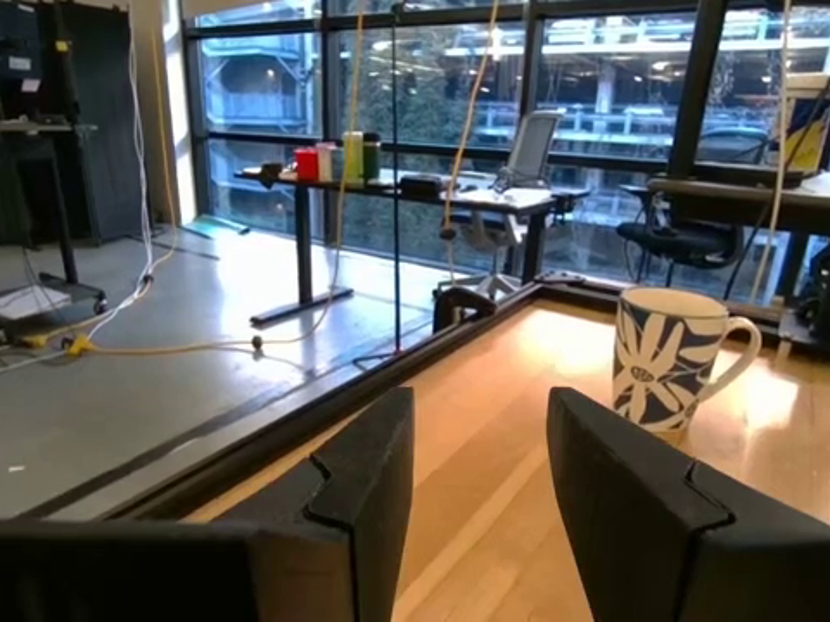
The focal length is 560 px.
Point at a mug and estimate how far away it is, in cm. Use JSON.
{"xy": [676, 322], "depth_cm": 43.6}
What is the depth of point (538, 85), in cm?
321.4
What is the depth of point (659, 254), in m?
2.776
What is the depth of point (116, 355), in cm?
250.2
